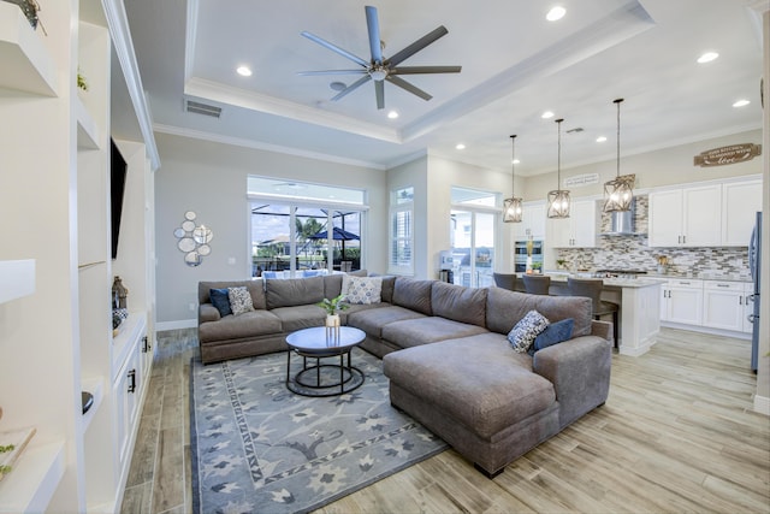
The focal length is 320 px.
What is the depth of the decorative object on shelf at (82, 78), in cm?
152.1
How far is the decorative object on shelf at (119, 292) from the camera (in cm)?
285.7
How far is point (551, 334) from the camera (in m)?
2.57
